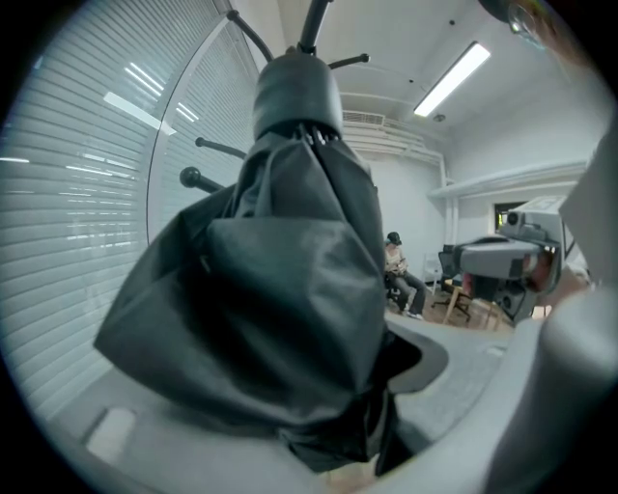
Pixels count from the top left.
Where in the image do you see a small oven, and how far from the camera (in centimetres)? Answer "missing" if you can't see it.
missing

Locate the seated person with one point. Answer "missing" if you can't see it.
<400, 274>

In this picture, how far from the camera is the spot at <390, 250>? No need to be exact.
224 cm

